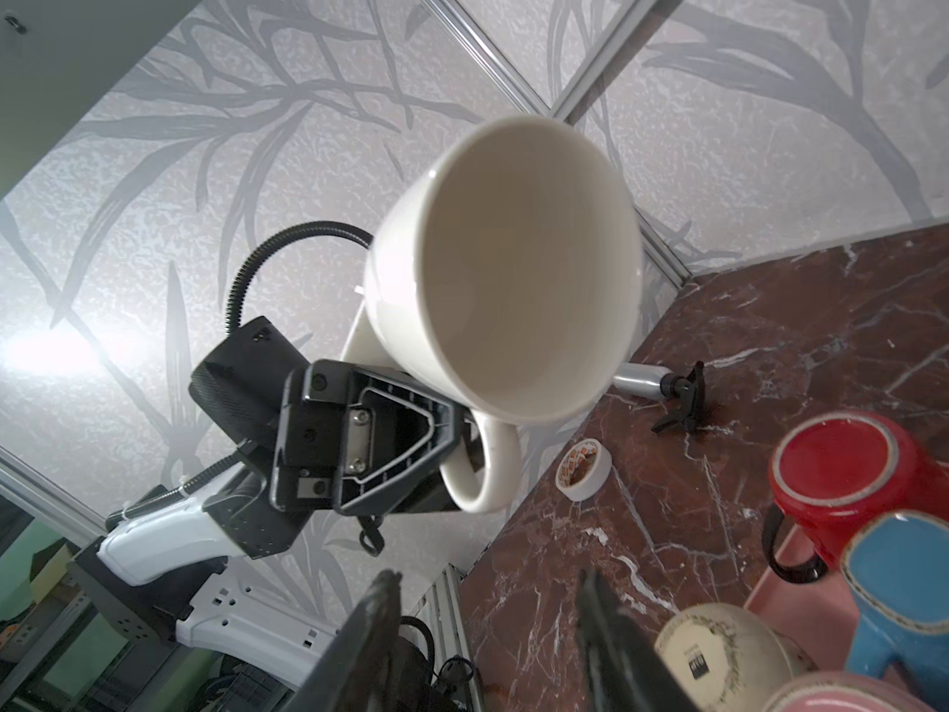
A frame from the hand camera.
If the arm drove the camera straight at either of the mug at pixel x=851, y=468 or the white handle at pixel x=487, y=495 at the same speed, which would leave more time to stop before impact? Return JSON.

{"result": "the mug"}

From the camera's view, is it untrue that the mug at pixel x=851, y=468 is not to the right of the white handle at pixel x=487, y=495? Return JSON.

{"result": "yes"}

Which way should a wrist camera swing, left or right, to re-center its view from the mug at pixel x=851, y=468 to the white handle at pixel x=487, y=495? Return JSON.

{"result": "left"}

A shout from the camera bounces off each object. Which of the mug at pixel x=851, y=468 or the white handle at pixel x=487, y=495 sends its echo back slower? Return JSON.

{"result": "the mug"}

